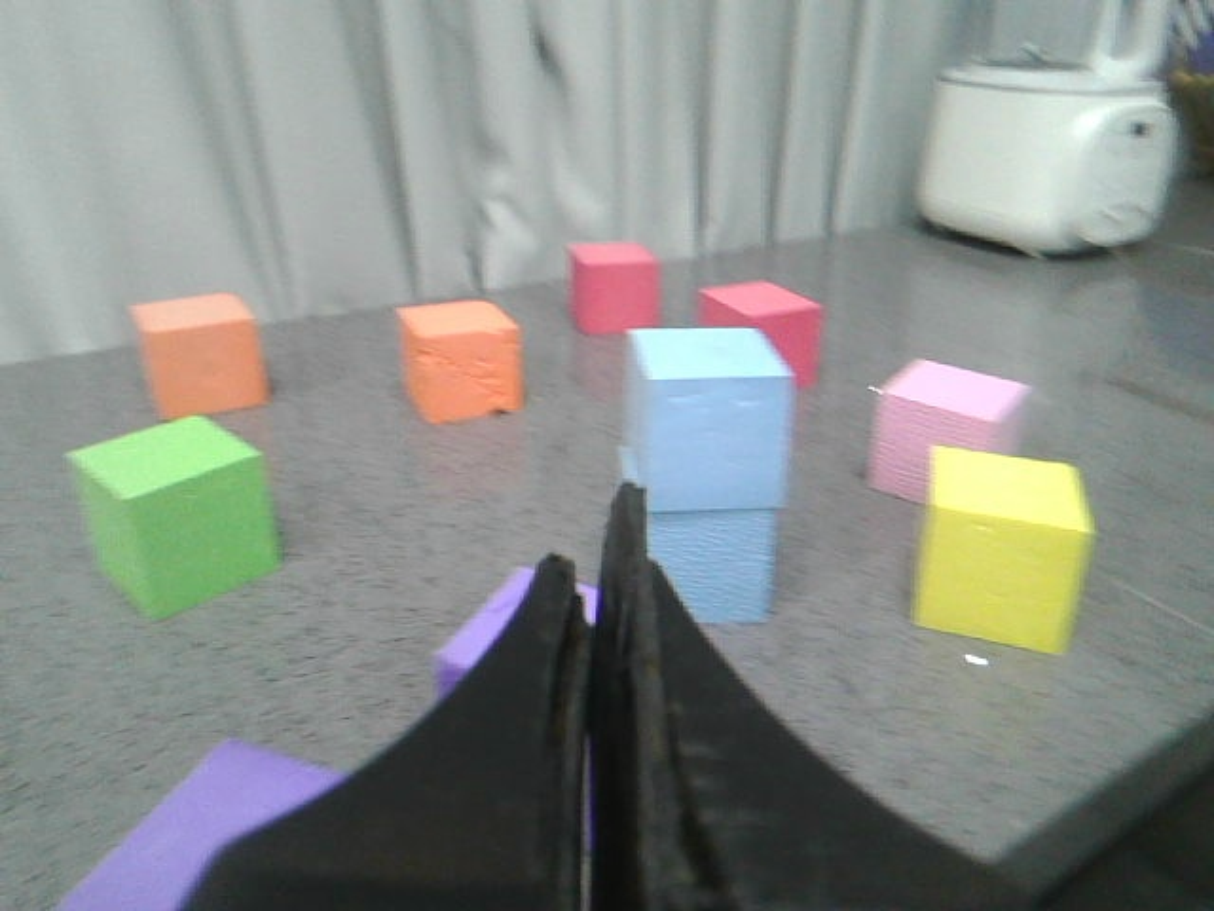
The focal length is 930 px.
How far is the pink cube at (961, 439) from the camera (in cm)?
53.0
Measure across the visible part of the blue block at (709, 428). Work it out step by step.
Real size ~ 7.9 cm
Endpoints: (709, 329), (709, 509)
Apparent size = 509 - 329 = 180 px
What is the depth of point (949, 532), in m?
0.40
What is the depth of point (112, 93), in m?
0.65
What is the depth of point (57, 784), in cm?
32.7
